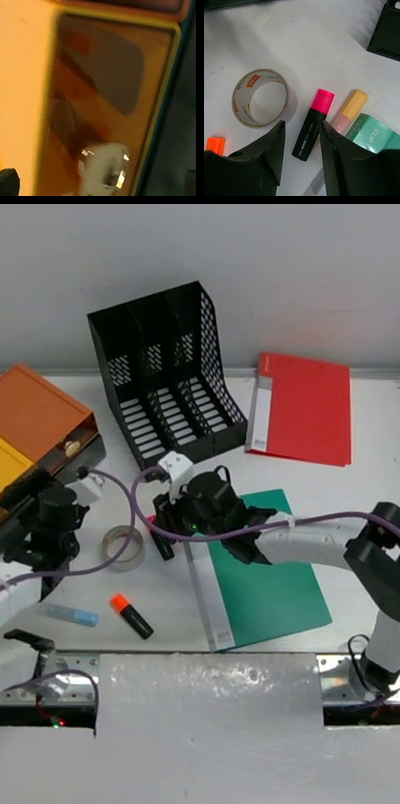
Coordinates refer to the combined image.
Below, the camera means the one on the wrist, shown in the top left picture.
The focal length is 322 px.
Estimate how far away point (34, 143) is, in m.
0.165
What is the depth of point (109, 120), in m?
0.176
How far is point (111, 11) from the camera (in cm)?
14.6
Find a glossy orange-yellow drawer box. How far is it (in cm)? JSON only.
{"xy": [8, 95], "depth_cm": 22.7}
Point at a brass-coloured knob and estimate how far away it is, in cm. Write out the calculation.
Pixel: (103, 173)
Edge pixels: (79, 172), (125, 172)
Size in the image = 125 - 79 = 46 px
Physical size ≈ 2.6 cm
Depth = focal length * physical size / size in the image = 322 * 2.6 / 46 = 18.2 cm
